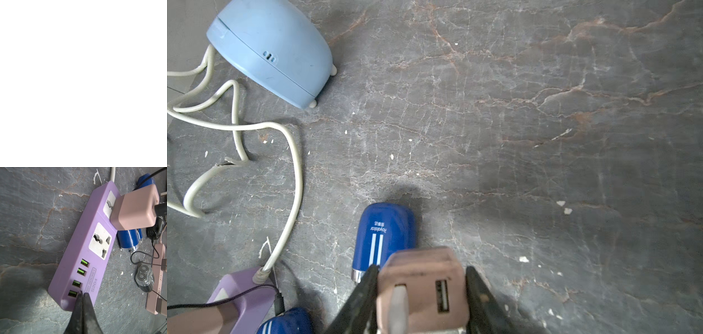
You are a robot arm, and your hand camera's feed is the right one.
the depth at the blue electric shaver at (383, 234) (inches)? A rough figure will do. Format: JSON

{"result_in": 6}

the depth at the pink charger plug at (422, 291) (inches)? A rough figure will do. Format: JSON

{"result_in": 3}

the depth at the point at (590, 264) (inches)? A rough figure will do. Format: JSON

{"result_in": 6}

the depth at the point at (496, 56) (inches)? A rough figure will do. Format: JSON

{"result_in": 8}

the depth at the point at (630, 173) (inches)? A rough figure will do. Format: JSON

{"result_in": 6}

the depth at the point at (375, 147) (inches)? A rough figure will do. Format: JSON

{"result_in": 8}

